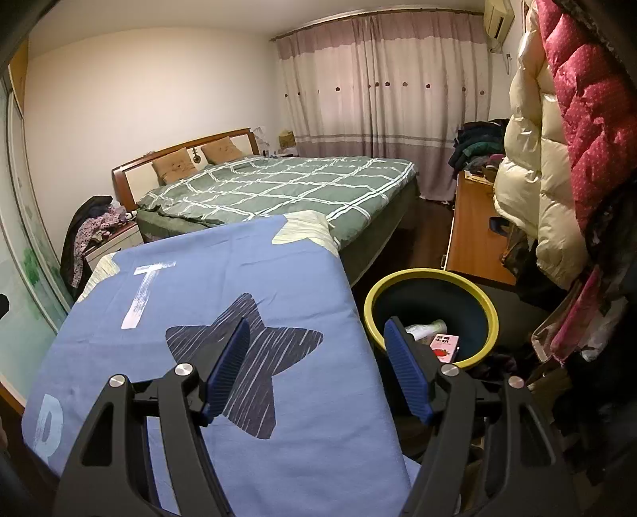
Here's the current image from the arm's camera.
Tell me if the spot at pixel (355, 202) is beyond 6 ft from the camera. -> no
Could you estimate how far the spot at pixel (323, 179) is from the camera? I need it in feet. -> 5.5 ft
What depth does the camera see the spot at pixel (246, 68) at? I need it in feet. -> 8.4 ft
Which of the spot at pixel (271, 389) and the spot at pixel (230, 181) is the camera farther from? -> the spot at pixel (230, 181)
What's the camera depth reading for the spot at pixel (340, 191)? I need it in feet. -> 4.4 ft
Measure the straight-line distance from the spot at pixel (230, 181) to the spot at pixel (323, 179). I need it in feet. -> 3.1 ft
Quick one: depth of the spot at pixel (432, 119)? I need it in feet. -> 7.6 ft
